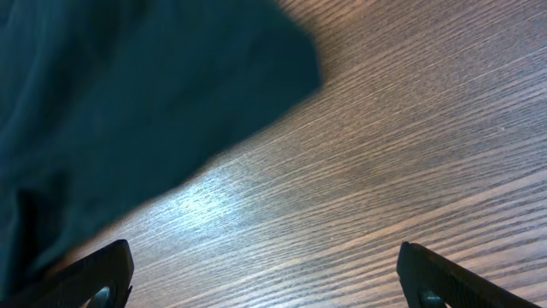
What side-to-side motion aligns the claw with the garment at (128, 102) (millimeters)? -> left by 115 mm
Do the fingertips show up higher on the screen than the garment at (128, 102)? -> no
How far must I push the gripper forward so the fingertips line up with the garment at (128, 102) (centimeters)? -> 14.5 cm
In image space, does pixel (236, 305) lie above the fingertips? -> no
